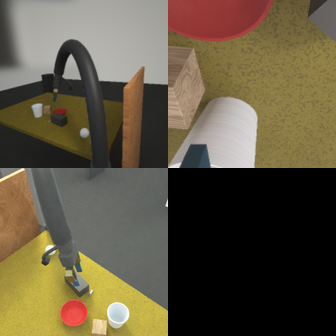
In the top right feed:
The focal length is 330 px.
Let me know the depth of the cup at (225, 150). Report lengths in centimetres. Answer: ~31.4 cm
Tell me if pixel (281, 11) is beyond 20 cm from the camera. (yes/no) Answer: yes
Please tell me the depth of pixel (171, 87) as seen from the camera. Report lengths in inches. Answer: ~11.6 in
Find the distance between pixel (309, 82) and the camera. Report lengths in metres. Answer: ~0.334 m
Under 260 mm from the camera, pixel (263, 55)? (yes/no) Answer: no
